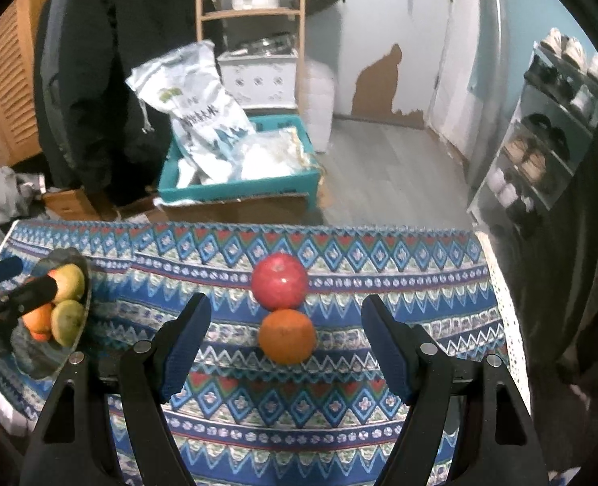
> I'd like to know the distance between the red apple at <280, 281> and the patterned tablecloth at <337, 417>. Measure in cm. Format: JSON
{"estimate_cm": 17.5}
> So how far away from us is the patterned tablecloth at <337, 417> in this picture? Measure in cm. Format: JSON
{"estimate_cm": 22.9}
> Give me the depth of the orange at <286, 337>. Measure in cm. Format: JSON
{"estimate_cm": 24.4}
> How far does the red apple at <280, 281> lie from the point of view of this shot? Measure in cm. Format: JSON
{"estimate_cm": 27.1}
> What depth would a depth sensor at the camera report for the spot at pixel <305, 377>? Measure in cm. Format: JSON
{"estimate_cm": 26.3}
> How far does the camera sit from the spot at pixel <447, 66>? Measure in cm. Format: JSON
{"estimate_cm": 107.4}
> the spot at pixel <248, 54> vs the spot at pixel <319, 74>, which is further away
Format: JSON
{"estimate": "spot at pixel <319, 74>"}
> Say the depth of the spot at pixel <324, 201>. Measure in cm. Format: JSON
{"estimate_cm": 65.4}
